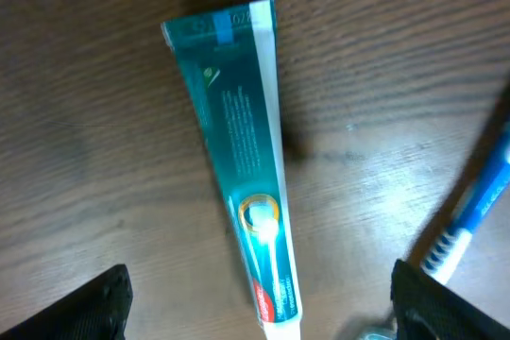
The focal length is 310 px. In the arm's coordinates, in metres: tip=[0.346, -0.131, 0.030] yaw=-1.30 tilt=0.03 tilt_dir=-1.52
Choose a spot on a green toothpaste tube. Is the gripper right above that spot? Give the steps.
Green toothpaste tube: pixel (220, 42)
Where the gripper would land: (248, 241)
Error right in the image ≈ -0.008 m
Error up in the image ≈ 0.068 m
Image right, in the arm's axes = (cos(yaw), sin(yaw)) = (cos(-1.30), sin(-1.30)) = (0.267, -0.964)
Image up, in the arm's axes = (-sin(yaw), cos(yaw)) = (0.964, 0.267)
Move = error right · image right + error up · image up = -0.008 · (0.267, -0.964) + 0.068 · (0.964, 0.267) = (0.063, 0.026) m
New position = tip + move = (0.346, -0.131) + (0.063, 0.026) = (0.409, -0.105) m
Length of the move = √(0.063² + 0.026²) = 0.068 m
Lined up (within 0.02 m)? 0.068 ≥ 0.02, so no
